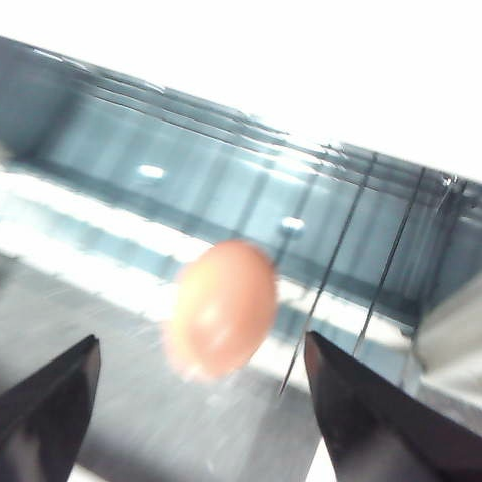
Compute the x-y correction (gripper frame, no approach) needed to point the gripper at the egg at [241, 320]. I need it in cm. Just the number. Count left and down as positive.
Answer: (-1.7, 3.3)
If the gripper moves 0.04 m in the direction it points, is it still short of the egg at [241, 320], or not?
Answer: Yes
